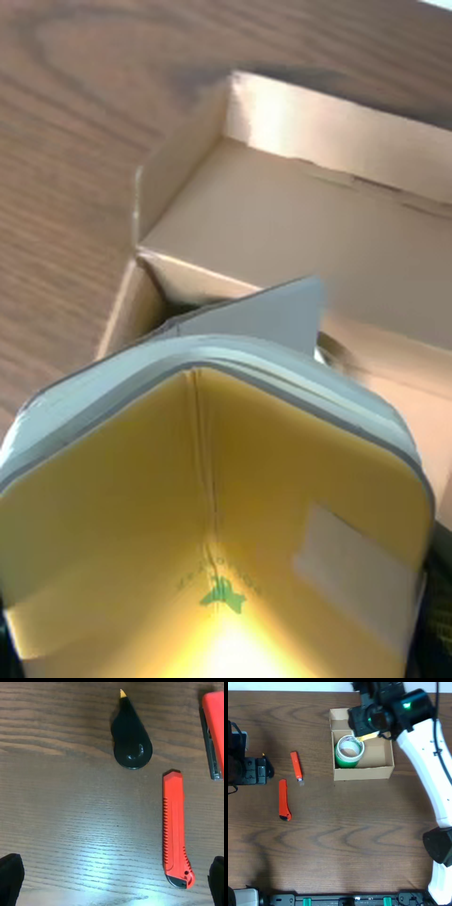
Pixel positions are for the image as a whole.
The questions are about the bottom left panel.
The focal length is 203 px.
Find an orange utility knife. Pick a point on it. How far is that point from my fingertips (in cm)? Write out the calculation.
Where the fingertips would meet: pixel (113, 865), depth ≈ 9.5 cm
Orange utility knife: pixel (176, 828), depth ≈ 25.3 cm
Ahead = object depth - fingertip depth = 25.3 - 9.5 = 15.8 cm
Right of the fingertips ≈ 7.7 cm
Down from the fingertips ≈ 0.9 cm
Total distance = sqrt(ahead^2 + right^2 + down^2) = sqrt(15.8^2 + 7.7^2 + 0.9^2) = 17.6 cm
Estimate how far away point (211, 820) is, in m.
0.264
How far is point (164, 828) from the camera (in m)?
0.257
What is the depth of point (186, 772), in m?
0.260
